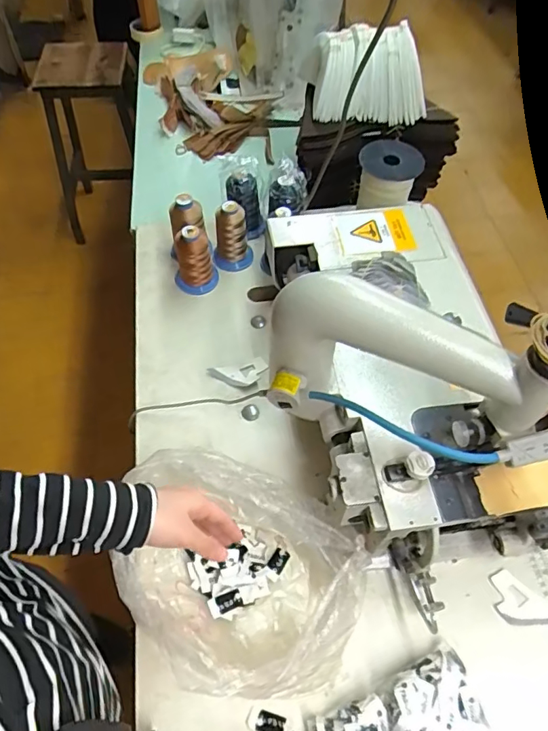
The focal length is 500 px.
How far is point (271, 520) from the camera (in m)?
0.512
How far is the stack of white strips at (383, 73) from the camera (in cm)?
83.3
